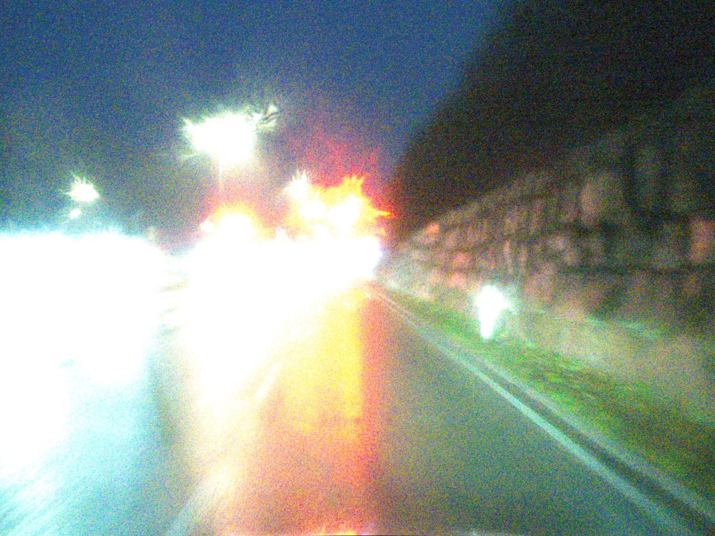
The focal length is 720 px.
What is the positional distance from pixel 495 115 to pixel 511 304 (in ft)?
75.3

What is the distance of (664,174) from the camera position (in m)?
8.28

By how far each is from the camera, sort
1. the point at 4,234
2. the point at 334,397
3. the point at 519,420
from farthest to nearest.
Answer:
the point at 4,234, the point at 334,397, the point at 519,420

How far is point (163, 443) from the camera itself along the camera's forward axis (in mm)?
6352

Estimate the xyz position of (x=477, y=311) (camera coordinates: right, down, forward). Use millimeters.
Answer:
(2355, 830, 14179)

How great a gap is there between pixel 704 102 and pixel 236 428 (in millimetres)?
5718

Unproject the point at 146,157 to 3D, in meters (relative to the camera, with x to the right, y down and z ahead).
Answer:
(-8.29, -4.15, 28.42)

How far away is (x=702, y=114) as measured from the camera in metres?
7.61

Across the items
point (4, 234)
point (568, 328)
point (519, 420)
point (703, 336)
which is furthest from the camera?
point (4, 234)

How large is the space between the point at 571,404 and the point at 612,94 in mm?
12838

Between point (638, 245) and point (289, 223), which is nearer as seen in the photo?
point (638, 245)

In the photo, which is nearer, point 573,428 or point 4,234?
point 573,428

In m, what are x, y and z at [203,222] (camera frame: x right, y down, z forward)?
(-6.19, -1.76, 29.22)

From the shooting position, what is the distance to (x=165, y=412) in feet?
24.3

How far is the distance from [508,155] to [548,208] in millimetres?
19992

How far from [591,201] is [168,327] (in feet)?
70.6

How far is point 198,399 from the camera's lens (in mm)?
8182

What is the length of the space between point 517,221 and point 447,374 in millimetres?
5168

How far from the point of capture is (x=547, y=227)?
1274cm

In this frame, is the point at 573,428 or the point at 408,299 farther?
the point at 408,299

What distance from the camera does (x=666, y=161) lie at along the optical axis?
26.7ft

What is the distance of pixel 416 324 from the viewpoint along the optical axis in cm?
1928

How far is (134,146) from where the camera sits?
2818cm
